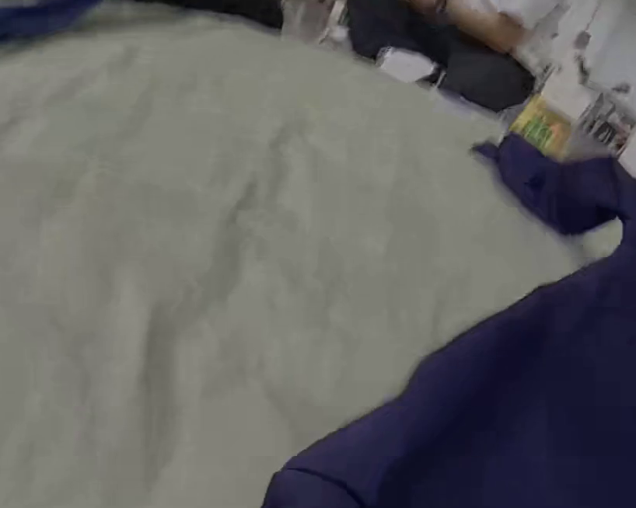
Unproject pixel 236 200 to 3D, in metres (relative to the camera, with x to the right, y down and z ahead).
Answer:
(-0.057, -0.039, 0.313)

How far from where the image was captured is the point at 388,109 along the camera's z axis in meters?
0.640

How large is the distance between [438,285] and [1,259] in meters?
0.283

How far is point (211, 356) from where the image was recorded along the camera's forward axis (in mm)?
204

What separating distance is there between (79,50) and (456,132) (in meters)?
0.567

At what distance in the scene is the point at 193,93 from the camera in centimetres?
46.3

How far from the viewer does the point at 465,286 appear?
1.062 ft

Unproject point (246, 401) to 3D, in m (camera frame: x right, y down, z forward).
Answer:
(-0.033, 0.066, 0.191)

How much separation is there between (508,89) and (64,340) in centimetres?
132.0

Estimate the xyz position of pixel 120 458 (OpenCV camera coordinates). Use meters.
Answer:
(-0.080, 0.080, 0.153)

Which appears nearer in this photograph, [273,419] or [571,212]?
[273,419]

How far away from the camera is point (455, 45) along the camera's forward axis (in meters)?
1.239

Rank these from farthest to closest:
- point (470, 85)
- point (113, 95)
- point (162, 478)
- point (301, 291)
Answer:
point (470, 85)
point (113, 95)
point (301, 291)
point (162, 478)

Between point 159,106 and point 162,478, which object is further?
point 159,106

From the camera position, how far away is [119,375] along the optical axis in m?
0.180

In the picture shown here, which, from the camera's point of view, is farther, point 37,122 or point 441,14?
point 441,14

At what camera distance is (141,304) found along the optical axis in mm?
214

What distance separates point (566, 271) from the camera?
422 millimetres

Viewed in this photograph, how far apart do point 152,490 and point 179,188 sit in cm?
21.3

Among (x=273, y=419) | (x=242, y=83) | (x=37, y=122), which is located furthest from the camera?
(x=242, y=83)

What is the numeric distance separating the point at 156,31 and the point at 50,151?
49.6 centimetres

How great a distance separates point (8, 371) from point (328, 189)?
0.272m

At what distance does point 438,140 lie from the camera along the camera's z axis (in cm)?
60.3
